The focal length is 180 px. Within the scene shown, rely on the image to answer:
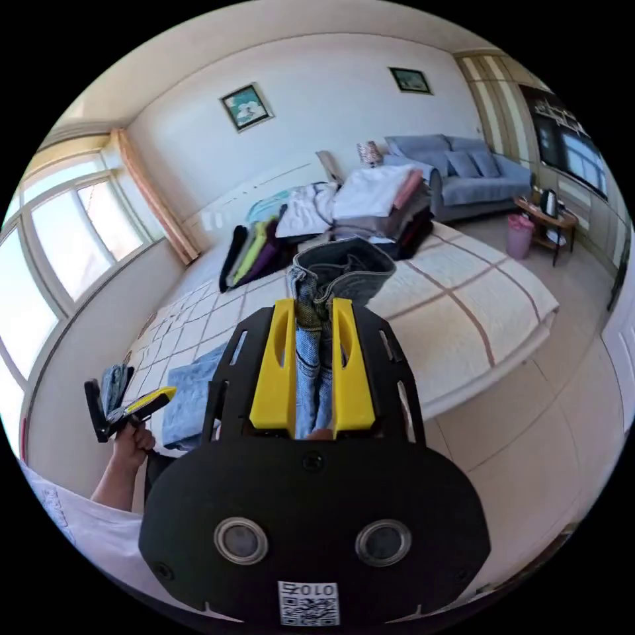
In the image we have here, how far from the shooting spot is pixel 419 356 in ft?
0.974

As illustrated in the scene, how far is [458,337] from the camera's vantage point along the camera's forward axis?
0.944 ft

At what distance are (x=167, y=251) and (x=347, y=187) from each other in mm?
2040

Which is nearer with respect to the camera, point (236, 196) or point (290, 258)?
point (290, 258)

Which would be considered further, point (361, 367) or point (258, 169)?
point (258, 169)

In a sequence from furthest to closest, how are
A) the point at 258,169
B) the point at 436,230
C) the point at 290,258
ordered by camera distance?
the point at 258,169 > the point at 290,258 > the point at 436,230

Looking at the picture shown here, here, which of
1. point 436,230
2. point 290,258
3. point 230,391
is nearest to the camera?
point 230,391

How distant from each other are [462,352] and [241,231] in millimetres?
835

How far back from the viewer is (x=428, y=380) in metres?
0.265

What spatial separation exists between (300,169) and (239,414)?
230.0 centimetres

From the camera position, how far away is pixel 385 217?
0.446 metres

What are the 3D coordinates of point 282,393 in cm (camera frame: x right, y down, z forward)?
(-1.4, 2.7, 6.9)

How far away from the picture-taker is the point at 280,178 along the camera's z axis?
64.25 inches

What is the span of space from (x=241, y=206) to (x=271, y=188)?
40.7 cm

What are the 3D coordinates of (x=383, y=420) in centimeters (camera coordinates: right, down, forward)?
(2.4, 3.5, 6.0)

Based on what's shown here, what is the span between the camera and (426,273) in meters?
0.426

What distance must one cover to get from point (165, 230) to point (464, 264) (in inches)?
92.77

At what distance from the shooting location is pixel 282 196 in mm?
1627

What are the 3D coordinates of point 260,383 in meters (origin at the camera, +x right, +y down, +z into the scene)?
(-0.024, 0.024, 0.071)

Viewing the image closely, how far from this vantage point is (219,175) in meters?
1.498

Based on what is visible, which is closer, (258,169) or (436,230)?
(436,230)

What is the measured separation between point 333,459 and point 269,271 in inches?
31.36

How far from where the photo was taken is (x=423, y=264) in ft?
1.485
